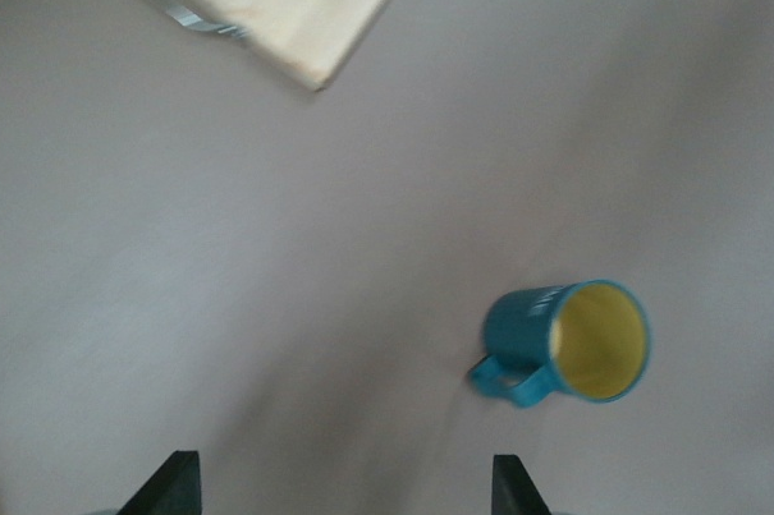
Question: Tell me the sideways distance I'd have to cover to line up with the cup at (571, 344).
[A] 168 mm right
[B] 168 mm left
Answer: [A] 168 mm right

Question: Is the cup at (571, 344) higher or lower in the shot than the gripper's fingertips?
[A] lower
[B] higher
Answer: [B] higher

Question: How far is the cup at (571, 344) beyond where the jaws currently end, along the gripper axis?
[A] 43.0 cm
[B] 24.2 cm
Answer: [B] 24.2 cm

